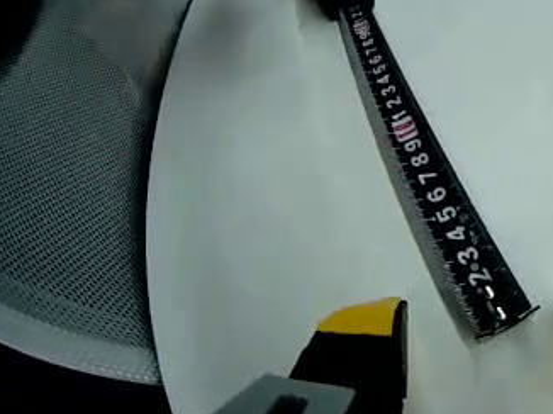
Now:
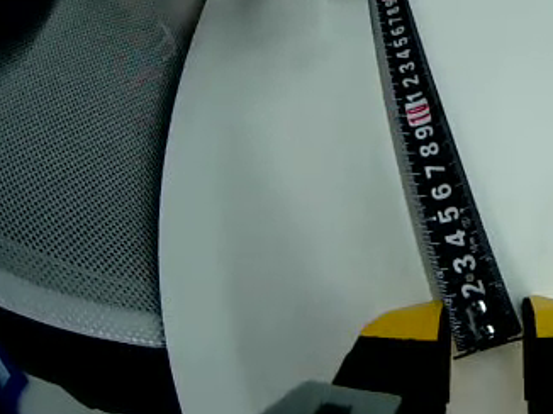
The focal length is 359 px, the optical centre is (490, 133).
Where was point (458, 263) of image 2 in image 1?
[462, 256]
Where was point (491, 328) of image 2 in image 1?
[501, 311]
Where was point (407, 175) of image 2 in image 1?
[402, 184]
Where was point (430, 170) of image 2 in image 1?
[423, 177]
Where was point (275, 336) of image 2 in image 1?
[279, 353]
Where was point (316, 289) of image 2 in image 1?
[317, 301]
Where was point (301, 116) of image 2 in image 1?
[286, 141]
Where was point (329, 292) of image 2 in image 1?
[331, 302]
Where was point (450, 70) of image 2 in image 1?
[426, 91]
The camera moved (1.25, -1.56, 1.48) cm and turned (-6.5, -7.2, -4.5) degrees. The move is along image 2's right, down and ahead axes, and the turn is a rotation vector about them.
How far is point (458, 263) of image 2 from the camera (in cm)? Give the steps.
Same point in image 1: (462, 256)
Lens distortion: too large to triangulate
Depth ≈ 11.9 cm
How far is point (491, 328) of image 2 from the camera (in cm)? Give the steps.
Same point in image 1: (501, 311)
Lens distortion: too large to triangulate
Depth ≈ 10.7 cm
